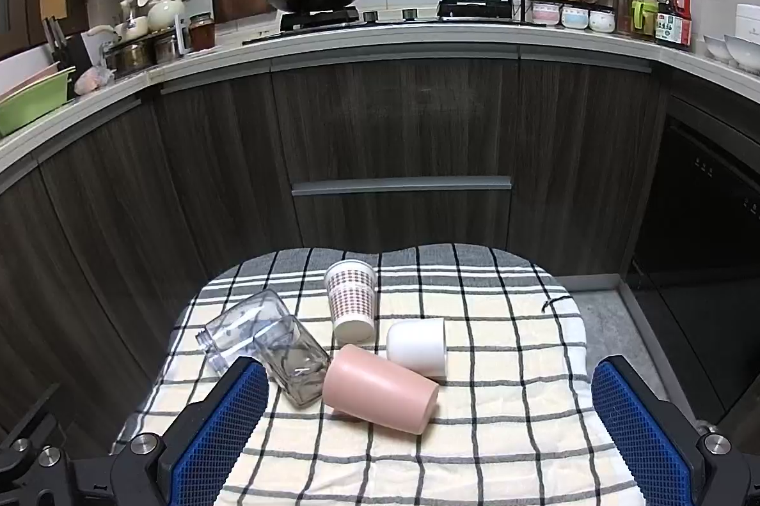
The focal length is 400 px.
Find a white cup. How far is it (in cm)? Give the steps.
Pixel: (418, 346)
Edge pixels: (386, 348), (446, 348)
Apparent span = 446 - 386 = 60 px
Actual span: about 6.6 cm
Depth = focal length * actual span / apparent span = 400 * 6.6 / 60 = 44.0 cm
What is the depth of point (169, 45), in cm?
108.8
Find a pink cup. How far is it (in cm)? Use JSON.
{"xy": [368, 387], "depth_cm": 37.0}
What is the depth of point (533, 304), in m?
0.547
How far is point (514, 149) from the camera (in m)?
0.972
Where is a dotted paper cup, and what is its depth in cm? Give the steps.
Pixel: (350, 280)
Edge pixels: (329, 305), (375, 298)
Apparent span = sqrt((375 - 329)^2 + (305 - 298)^2) = 47 px
Actual span: about 6.0 cm
Depth = focal length * actual span / apparent span = 400 * 6.0 / 47 = 51.1 cm
